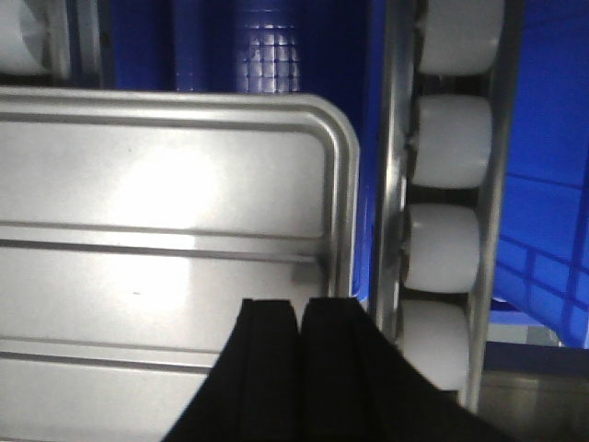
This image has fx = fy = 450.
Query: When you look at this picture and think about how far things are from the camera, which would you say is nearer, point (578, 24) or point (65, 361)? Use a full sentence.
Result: In this photo, of point (578, 24) and point (65, 361), the one closer to the camera is point (65, 361).
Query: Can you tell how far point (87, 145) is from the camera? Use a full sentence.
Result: From the viewpoint of this photo, point (87, 145) is 13.6 cm away.
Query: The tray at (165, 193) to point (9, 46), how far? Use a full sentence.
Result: The distance from the tray at (165, 193) to point (9, 46) is 8.0 cm.
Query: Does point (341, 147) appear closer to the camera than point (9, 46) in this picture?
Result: Yes.
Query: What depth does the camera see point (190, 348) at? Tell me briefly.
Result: Measured from the camera, point (190, 348) is 14.7 cm away.
